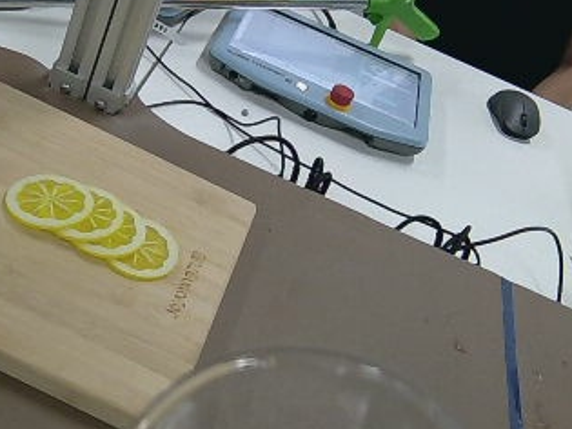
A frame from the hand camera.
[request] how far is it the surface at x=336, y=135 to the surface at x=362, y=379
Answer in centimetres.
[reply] 87.6
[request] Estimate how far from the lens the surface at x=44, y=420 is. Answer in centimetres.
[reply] 47.2
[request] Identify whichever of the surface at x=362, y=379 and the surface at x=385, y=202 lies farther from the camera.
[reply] surface at x=385, y=202
